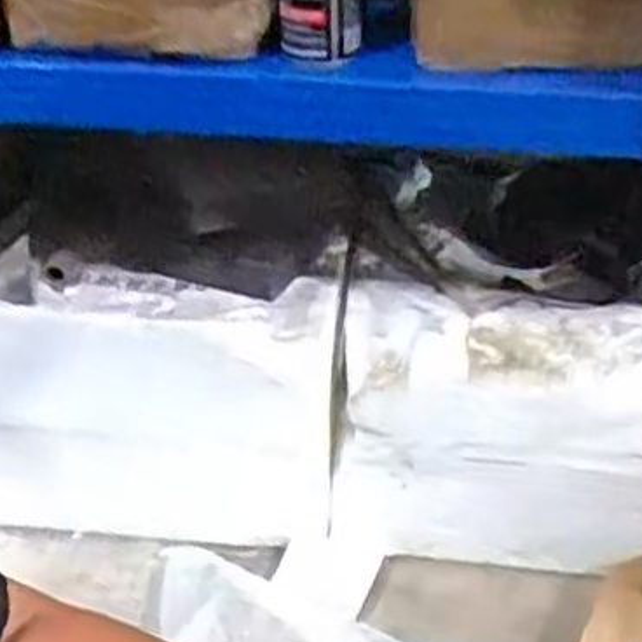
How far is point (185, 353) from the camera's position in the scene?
107.6 centimetres

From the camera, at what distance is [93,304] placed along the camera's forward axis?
42.53 inches

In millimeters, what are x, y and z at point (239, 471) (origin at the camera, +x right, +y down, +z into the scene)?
(-81, 152, 1129)

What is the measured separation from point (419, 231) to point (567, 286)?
0.17m

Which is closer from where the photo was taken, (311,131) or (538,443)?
(311,131)

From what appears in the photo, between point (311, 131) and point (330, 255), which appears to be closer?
point (311, 131)

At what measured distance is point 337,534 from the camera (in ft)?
3.78

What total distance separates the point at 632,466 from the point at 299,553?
348 mm

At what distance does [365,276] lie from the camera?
1132 mm

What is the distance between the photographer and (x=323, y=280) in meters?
1.10

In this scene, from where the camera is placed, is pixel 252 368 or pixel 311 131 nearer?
pixel 311 131

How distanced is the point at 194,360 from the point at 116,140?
0.812 feet

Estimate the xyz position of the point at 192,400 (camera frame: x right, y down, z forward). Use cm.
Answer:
(-12.4, 7.7, 109.6)

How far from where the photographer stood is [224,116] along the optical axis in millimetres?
907

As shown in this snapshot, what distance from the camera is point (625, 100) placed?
0.87 m

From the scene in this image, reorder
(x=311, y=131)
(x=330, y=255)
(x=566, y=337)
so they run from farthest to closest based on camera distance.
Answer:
1. (x=330, y=255)
2. (x=566, y=337)
3. (x=311, y=131)

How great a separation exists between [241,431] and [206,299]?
0.14 m

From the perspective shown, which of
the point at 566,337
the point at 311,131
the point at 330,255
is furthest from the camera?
the point at 330,255

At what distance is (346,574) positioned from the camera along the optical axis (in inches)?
45.57

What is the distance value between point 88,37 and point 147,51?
5.8 cm

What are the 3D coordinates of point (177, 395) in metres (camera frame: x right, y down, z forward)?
(-0.140, 0.072, 1.098)

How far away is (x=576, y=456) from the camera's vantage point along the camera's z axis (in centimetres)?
108.1

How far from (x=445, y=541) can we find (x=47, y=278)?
0.48m
